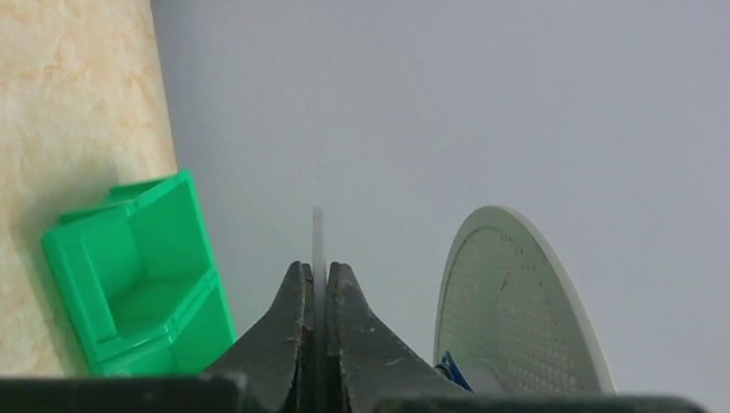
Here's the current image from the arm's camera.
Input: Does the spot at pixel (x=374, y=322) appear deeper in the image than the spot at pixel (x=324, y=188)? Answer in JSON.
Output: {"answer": false}
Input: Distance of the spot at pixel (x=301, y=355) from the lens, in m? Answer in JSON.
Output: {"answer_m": 0.088}
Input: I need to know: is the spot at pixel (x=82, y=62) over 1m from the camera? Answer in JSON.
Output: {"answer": false}
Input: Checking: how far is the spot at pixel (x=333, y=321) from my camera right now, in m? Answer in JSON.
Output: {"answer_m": 0.103}
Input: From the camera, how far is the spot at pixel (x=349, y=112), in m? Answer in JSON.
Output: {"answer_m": 0.788}
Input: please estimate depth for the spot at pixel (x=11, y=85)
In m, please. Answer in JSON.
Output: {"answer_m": 0.456}
